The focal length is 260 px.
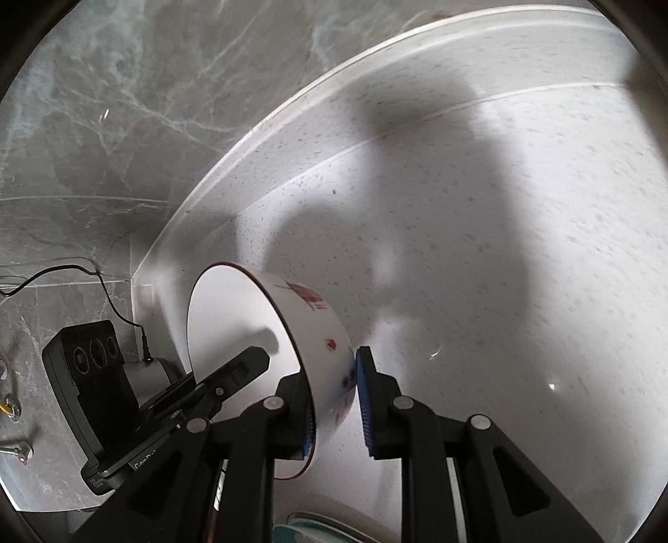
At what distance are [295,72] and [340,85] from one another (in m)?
0.029

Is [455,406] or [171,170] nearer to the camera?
[455,406]

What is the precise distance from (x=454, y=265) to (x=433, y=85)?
11.2cm

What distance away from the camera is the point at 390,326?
0.158 m

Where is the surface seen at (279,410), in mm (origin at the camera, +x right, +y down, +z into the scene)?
(-17, 36, 70)

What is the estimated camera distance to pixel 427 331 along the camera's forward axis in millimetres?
144

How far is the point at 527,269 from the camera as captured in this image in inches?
4.31

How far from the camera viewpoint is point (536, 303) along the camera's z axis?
107mm

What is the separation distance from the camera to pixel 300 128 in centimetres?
14.8

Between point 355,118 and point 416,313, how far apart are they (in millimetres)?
133

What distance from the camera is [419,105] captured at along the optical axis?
0.415 feet

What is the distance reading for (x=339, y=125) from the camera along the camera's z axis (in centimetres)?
14.8

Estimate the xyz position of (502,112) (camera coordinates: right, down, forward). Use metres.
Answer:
(0.105, -0.112, 0.105)

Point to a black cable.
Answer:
[105,287]

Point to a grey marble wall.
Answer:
(105, 103)

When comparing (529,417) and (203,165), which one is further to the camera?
(203,165)

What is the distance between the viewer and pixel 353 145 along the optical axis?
0.556ft

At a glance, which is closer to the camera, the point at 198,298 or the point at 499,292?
the point at 499,292

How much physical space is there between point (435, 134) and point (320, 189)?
96 millimetres
